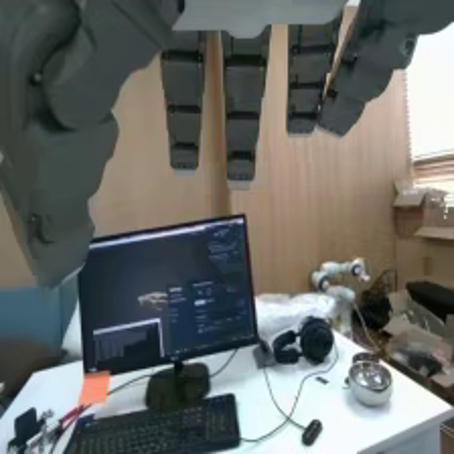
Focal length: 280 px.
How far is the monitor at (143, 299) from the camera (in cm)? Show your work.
Real size ≈ 53.2 cm
Edges: (81, 310), (249, 281)
Apparent size = sqrt((249 - 81)^2 + (310 - 281)^2) = 170 px
Depth = focal length * real size / apparent size = 280 * 53.2 / 170 = 87.6 cm
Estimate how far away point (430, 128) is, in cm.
317.0
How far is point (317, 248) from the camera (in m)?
2.837
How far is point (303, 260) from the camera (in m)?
2.768
